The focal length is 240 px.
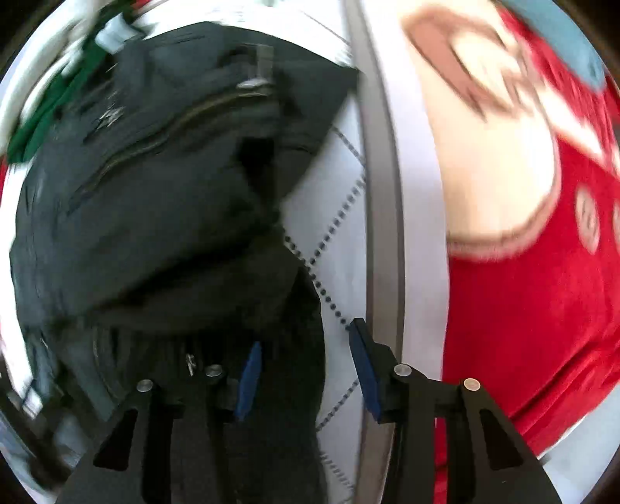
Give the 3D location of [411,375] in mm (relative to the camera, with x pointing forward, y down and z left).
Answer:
(74, 40, -37)

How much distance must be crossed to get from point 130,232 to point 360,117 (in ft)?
0.496

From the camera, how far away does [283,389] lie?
0.415 ft

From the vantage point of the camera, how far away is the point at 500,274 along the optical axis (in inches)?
4.97

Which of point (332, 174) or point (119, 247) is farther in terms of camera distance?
point (332, 174)

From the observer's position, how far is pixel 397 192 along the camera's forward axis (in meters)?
0.131

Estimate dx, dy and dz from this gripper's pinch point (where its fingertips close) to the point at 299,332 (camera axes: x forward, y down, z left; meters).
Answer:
(0.002, 0.003, 0.007)

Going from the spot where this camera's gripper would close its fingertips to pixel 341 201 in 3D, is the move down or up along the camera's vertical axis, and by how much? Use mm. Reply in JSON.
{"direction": "up", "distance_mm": 72}

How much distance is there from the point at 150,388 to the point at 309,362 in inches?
3.61

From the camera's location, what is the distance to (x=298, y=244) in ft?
0.451

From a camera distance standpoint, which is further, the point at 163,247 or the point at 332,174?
the point at 332,174

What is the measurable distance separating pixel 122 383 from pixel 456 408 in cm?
19.4

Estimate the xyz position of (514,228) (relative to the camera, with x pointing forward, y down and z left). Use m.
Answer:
(0.125, -0.025, -0.147)

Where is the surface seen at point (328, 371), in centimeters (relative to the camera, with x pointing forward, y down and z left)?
(13.7, 6.7, -1.1)

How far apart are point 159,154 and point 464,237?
0.622 ft

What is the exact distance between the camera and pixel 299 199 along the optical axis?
13.6cm

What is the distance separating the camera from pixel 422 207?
13.0 centimetres

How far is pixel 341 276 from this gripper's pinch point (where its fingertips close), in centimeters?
3.4

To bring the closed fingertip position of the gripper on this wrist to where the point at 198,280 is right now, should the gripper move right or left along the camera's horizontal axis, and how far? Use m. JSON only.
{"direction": "left", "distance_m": 0.055}

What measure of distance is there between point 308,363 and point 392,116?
165mm

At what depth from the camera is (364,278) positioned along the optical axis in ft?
0.440

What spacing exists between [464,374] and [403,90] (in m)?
0.205

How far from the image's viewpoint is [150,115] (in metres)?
0.103

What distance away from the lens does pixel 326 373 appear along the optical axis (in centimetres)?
13.8

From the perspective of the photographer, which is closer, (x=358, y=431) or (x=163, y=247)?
(x=163, y=247)
